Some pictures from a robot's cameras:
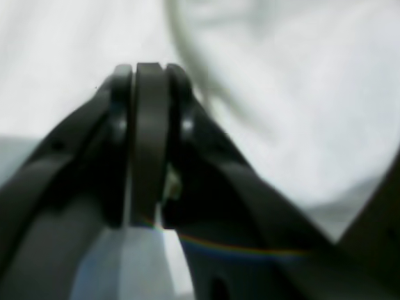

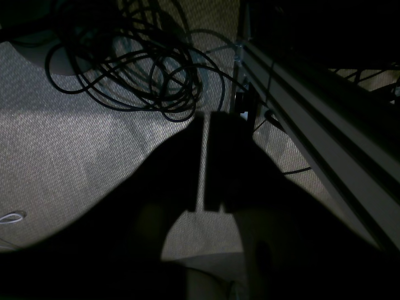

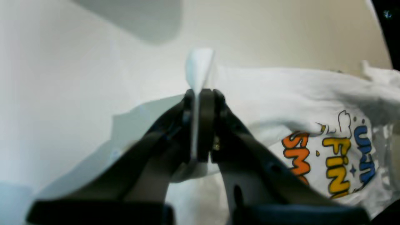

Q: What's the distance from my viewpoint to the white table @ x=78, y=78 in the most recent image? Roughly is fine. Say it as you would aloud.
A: Eighteen centimetres.
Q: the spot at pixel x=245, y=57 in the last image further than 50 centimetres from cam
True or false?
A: False.
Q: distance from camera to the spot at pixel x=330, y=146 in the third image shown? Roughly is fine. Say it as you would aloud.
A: Twenty-nine centimetres.
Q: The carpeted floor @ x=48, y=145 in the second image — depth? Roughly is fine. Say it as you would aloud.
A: Seventy-four centimetres.
